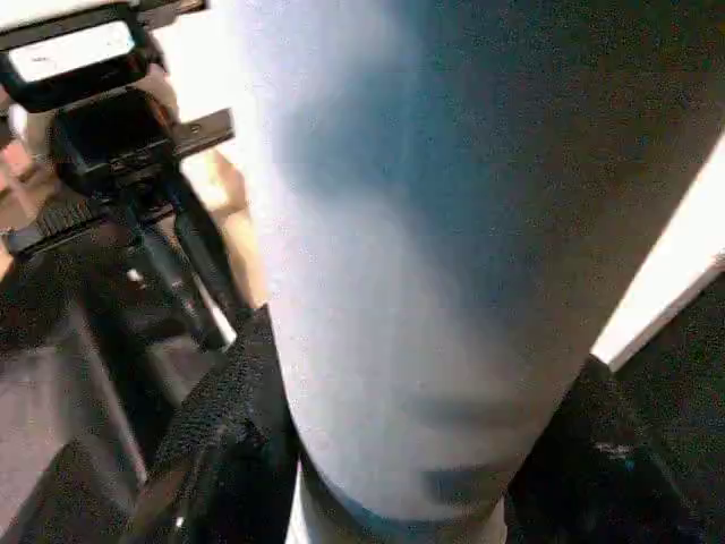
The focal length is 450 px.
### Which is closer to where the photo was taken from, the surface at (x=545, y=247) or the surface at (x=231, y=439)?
surface at (x=545, y=247)

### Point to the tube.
(x=431, y=226)

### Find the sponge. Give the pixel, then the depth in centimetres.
No sponge in view.

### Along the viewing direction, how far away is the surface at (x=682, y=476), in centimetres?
6.0

